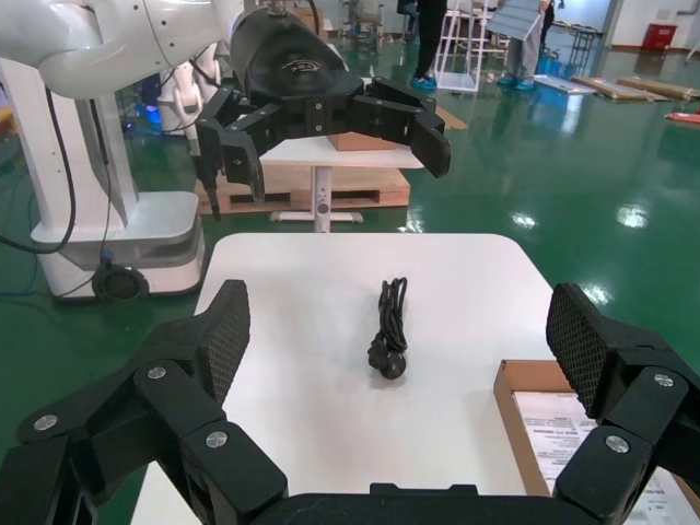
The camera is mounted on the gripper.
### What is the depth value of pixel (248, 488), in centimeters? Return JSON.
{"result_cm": 7.2}

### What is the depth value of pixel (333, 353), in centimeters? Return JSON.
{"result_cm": 65.7}

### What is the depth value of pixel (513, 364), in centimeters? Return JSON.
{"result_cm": 55.3}

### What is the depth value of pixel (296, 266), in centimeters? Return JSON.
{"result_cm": 84.4}

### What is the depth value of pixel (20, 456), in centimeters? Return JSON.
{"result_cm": 8.0}

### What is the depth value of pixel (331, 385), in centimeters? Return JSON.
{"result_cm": 61.0}

